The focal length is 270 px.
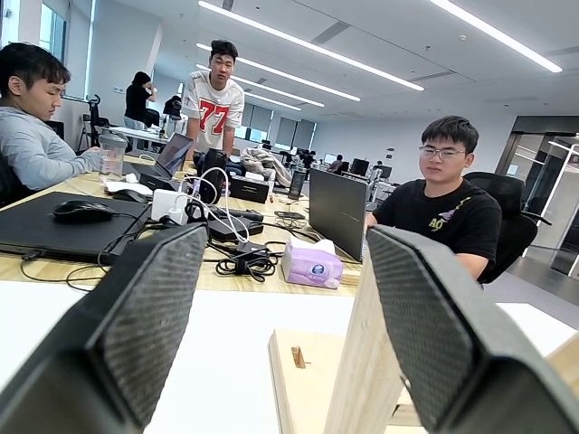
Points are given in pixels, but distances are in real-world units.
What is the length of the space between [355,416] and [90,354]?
0.609 ft

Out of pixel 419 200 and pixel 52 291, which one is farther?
pixel 419 200

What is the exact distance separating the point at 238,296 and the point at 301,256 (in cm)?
17.4

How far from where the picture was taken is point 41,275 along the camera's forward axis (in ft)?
1.411

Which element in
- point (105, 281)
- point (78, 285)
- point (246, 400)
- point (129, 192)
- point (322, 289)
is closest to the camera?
point (105, 281)

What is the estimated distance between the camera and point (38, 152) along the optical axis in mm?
899

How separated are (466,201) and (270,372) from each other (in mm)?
998

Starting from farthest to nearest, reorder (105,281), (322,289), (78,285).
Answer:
(322,289)
(78,285)
(105,281)

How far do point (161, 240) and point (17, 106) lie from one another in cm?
134.8

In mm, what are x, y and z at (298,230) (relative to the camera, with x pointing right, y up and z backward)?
(33, -21, -1040)

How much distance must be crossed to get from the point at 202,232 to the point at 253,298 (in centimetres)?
44.1

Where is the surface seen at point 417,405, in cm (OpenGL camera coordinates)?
(3.1, -4.4, -6.7)

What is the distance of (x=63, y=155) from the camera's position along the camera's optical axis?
1.026 meters

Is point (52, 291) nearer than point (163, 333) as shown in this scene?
No

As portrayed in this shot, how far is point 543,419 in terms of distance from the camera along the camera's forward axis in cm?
4.1

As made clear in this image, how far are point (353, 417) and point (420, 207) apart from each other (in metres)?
1.097

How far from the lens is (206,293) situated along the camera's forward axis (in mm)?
494

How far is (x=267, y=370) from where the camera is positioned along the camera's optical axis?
35.5 cm

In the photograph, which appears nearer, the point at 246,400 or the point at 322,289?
the point at 246,400

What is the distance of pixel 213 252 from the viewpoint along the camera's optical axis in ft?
2.203

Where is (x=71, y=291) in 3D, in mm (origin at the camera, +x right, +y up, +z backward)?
(-324, -101, -409)

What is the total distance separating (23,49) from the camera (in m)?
0.935

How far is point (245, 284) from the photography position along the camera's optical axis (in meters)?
0.565
